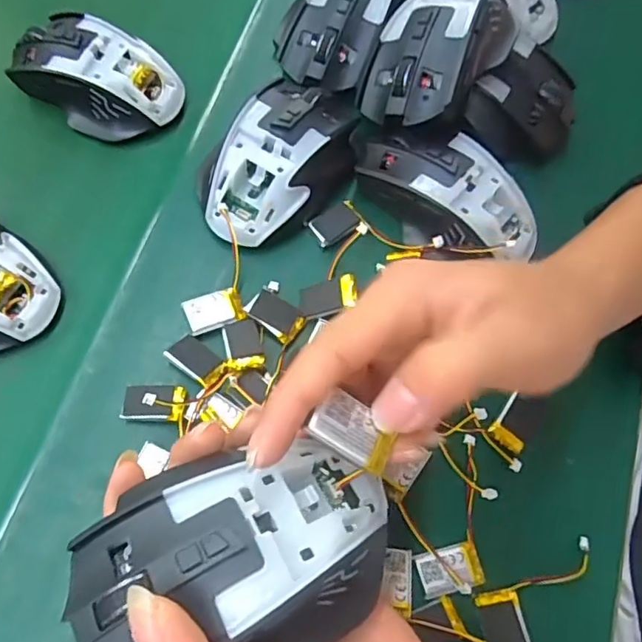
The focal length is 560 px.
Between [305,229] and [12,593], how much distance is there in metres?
0.250

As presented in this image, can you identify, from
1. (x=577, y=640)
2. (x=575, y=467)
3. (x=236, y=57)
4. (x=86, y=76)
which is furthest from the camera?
(x=236, y=57)

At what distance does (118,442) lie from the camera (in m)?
0.285

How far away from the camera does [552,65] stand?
0.375 metres

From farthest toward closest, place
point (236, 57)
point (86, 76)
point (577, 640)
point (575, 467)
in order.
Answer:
point (236, 57) → point (86, 76) → point (575, 467) → point (577, 640)

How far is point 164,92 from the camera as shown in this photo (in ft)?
1.212

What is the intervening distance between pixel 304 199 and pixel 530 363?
18.0 cm

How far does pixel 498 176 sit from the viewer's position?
0.333m

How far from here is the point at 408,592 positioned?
0.265m

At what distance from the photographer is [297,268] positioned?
0.333 meters

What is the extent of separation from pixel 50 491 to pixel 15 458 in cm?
3.4

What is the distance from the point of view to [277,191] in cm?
32.2

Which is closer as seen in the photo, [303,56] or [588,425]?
[588,425]

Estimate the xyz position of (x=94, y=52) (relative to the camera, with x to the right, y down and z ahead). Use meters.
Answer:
(-0.143, -0.169, 0.351)

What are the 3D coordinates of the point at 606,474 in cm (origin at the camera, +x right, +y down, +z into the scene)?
(15.2, 8.3, 31.1)

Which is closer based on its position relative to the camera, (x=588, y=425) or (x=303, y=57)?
(x=588, y=425)

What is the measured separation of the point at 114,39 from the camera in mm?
357

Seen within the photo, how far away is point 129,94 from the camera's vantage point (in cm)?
35.3

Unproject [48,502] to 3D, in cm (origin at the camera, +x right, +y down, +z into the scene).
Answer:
(-13.9, 9.2, 27.1)

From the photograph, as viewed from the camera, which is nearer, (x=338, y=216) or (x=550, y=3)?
(x=338, y=216)

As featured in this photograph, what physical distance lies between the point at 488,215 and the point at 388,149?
7.1cm

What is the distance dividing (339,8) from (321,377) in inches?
11.08

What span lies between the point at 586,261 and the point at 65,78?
1.026 ft
